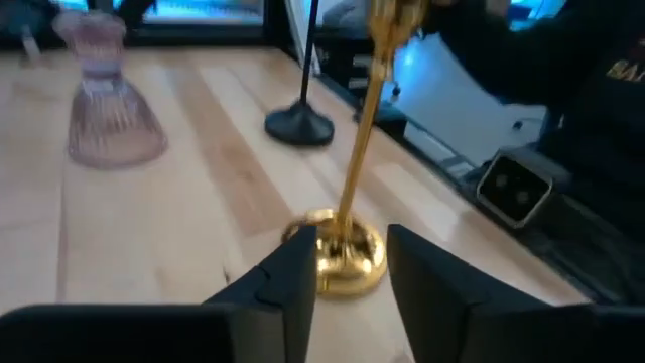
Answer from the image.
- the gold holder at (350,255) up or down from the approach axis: down
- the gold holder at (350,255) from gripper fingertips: 0.090m
